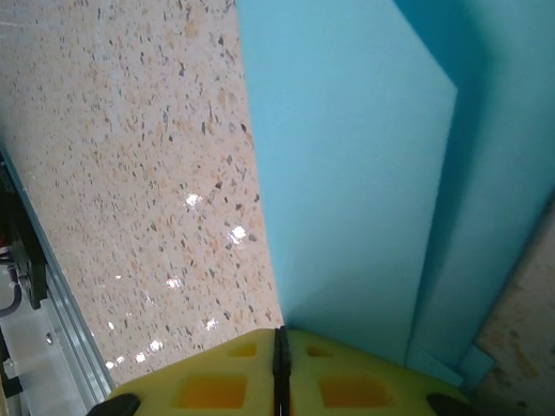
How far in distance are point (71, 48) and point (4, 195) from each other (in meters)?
0.244

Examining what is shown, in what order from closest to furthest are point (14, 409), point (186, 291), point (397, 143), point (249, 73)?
point (397, 143)
point (249, 73)
point (186, 291)
point (14, 409)

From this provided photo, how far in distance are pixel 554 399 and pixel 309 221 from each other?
0.045 m

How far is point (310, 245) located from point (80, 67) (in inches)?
5.55

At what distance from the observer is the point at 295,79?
0.074 meters

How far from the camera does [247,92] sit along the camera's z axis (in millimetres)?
85

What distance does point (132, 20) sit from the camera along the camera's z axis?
12.6cm

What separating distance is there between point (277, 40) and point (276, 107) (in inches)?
0.48

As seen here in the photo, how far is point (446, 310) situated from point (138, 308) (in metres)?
0.145

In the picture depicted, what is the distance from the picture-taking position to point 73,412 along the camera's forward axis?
0.364m

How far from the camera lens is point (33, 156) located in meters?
0.277

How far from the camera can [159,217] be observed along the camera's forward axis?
0.462ft

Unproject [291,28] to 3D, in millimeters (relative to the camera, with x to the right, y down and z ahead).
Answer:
(2, -32, 72)

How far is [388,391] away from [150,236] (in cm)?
10.8

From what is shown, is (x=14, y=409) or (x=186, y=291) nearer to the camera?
(x=186, y=291)

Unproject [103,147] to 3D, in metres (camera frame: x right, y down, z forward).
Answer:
(-0.071, -0.025, 0.169)

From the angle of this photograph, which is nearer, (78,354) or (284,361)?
(284,361)

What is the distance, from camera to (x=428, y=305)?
6.5cm

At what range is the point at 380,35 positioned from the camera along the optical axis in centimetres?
6.0

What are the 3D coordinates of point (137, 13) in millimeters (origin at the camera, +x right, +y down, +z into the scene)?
(-42, -58, 122)

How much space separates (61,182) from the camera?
23.3 centimetres

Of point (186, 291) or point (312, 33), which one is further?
point (186, 291)

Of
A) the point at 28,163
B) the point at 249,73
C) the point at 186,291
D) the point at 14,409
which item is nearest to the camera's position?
the point at 249,73
